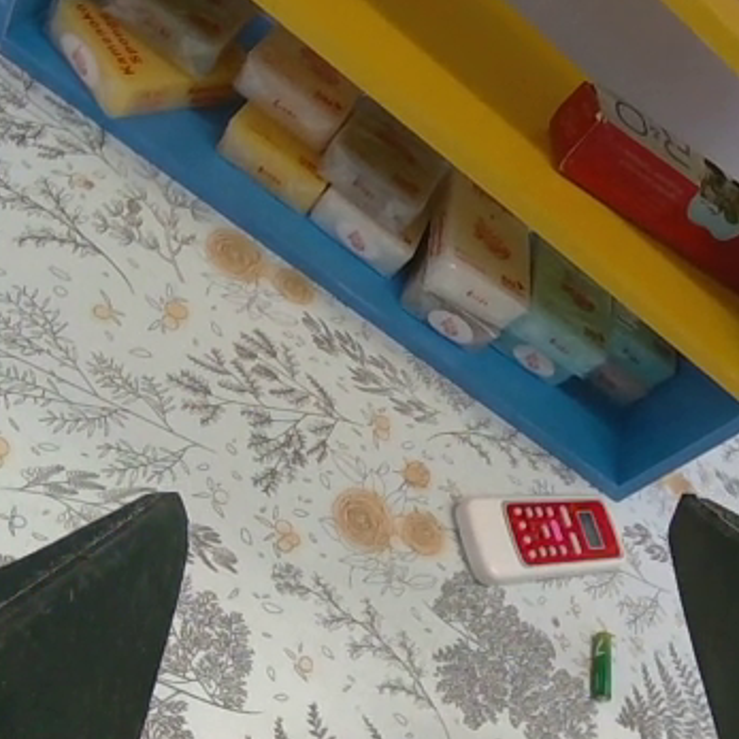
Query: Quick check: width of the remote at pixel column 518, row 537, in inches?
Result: 2.1 inches
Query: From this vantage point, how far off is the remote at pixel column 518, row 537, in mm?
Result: 517 millimeters
